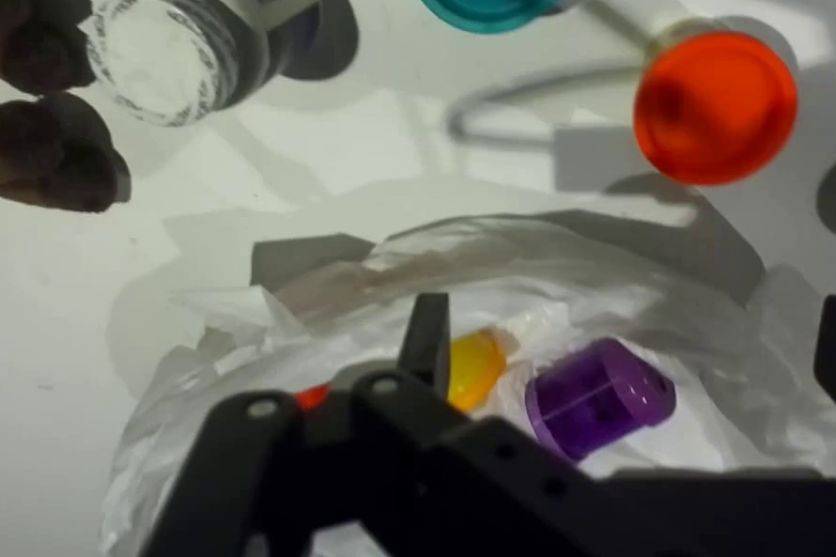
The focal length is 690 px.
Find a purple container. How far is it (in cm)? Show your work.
Position in the image: (601, 395)
Edge pixels: (577, 352), (618, 439)
Size in pixels = √((618 - 577)² + (439 - 352)²) = 96 px
Real size ≈ 4.4 cm
Distance = focal length · real size / size in pixels = 690 · 4.4 / 96 = 31.6 cm
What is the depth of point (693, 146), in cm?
22.9
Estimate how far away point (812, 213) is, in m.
0.29
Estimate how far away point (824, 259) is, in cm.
30.4
